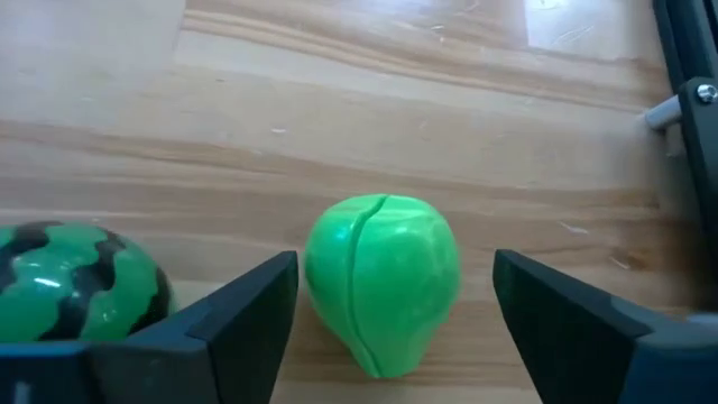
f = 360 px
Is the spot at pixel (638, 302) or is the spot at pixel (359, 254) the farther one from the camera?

spot at pixel (638, 302)

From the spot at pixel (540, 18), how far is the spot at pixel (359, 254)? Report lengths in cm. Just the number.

18.5

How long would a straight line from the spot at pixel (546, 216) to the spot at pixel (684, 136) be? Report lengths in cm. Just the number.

8.1

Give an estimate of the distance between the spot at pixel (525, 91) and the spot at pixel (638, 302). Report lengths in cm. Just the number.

11.4

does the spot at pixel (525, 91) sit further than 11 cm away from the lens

yes

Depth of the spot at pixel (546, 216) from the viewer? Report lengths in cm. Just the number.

16.8

